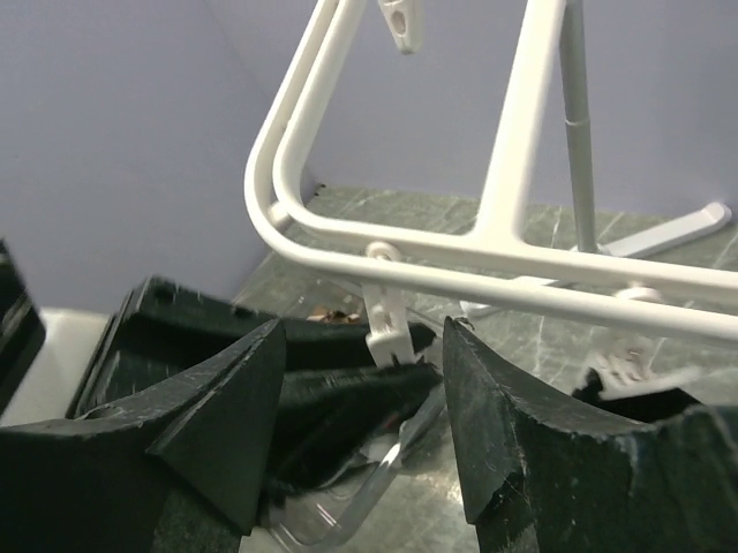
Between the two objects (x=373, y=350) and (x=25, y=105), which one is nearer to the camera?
(x=373, y=350)

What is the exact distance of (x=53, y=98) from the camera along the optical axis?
662 millimetres

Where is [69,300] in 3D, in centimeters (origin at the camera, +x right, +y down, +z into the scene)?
(-49.7, 4.3, 72.4)

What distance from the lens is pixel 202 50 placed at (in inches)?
32.57

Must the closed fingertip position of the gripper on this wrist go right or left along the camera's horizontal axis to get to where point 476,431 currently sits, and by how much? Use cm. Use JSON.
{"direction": "right", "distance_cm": 2.6}

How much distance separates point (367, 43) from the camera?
70.8cm

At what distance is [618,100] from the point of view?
1.880 feet

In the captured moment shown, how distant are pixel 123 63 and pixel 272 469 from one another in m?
0.782

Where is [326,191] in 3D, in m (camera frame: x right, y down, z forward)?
(-0.116, -0.188, 1.042)

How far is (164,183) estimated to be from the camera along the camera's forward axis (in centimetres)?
81.4

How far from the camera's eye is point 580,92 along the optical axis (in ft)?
1.461

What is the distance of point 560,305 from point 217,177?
87.6 cm

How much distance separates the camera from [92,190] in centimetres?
72.4

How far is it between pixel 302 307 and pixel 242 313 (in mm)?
631

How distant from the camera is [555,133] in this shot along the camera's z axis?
655mm

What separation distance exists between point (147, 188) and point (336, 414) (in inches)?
29.63

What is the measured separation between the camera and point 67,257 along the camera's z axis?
711 millimetres

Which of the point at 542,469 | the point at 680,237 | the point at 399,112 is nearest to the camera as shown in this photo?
the point at 542,469

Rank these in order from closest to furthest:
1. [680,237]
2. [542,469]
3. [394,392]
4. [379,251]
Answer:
[542,469] < [379,251] < [394,392] < [680,237]

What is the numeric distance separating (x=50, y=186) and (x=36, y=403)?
2.187 ft

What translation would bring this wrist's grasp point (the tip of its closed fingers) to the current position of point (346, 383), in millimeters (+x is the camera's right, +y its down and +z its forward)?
(-7, 24, 25)

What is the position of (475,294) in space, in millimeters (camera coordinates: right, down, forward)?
(32, 7, 146)

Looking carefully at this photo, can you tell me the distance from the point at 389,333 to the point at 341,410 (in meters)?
0.036

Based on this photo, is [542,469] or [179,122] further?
[179,122]

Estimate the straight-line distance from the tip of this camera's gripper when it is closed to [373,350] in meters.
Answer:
0.031

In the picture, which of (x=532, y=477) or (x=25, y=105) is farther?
(x=25, y=105)

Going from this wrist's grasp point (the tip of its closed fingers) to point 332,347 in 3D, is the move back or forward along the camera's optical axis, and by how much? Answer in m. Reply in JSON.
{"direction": "forward", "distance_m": 0.040}
